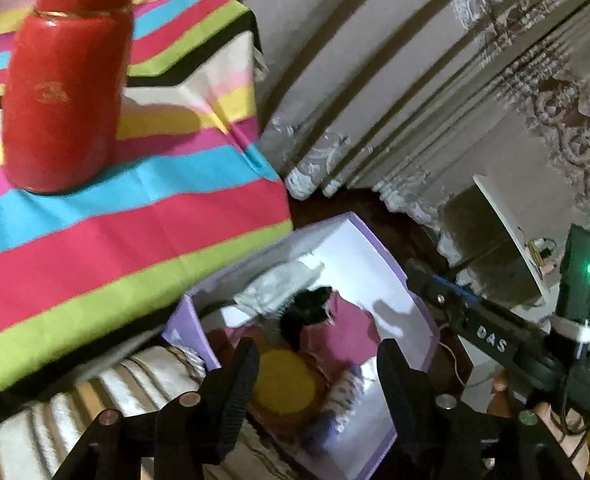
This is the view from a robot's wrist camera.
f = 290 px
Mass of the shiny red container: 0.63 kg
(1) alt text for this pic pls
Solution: Black gripper jaws over an open box of crumpled fabrics beside a colorful striped cover.
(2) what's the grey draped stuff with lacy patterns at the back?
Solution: Curtains
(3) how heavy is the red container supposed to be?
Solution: 0.63 kg
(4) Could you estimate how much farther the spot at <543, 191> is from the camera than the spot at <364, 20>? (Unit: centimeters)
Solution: 56.4 centimeters
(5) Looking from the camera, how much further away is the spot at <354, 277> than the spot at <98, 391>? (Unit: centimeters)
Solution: 33.5 centimeters
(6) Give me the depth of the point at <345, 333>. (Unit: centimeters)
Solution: 35.6 centimeters
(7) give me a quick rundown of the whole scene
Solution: A black gripper is held over an open box with purple edges that has crumpled fabric and other small items inside. To the left, a shiny red container sits on a brightly striped cloth, with a brown and cream striped fabric below it. Grey curtains with lacy trim hang in the background.
